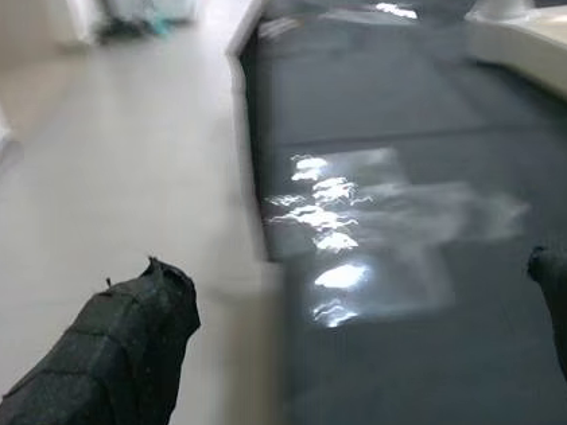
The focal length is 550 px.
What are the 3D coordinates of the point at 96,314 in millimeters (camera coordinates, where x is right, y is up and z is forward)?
(-28, -15, 84)

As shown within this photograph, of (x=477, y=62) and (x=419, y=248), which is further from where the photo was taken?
(x=477, y=62)

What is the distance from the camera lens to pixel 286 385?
0.18 meters

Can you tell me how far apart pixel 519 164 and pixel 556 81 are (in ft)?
0.49

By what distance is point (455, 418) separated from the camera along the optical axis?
15.6 centimetres

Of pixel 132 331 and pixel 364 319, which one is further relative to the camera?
pixel 364 319

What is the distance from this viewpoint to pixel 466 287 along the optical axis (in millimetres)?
209

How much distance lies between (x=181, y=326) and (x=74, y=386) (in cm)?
3.3

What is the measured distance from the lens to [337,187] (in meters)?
0.30

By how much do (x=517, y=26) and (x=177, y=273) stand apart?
0.43 m

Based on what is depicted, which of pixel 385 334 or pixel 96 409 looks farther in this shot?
pixel 385 334

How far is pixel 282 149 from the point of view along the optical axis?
348 mm

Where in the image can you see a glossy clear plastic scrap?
(365, 229)

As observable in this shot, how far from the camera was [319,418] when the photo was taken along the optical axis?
16.5 cm

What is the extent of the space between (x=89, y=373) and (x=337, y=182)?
246 mm

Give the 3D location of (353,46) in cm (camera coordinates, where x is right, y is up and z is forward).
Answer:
(6.9, 16.1, 53.4)

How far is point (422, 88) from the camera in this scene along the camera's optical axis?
421mm

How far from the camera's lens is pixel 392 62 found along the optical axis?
483 mm
